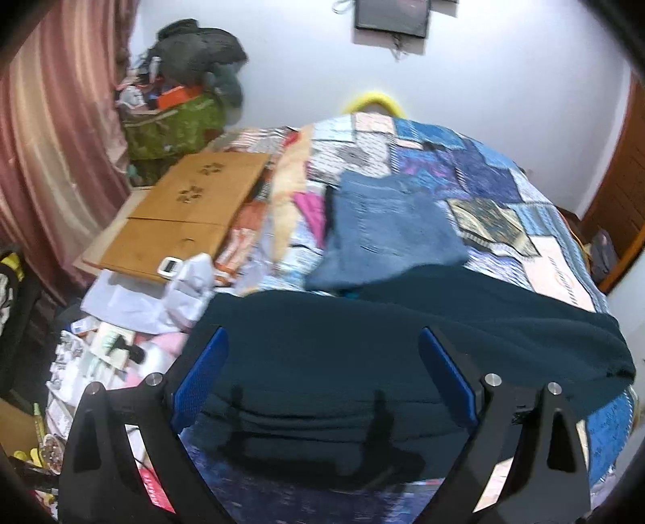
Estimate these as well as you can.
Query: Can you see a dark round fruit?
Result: No.
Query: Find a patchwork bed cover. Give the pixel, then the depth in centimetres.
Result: [484, 190], 57.0cm
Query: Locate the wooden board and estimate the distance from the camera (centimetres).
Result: [190, 214], 51.6cm
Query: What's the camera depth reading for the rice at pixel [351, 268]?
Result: No rice visible.
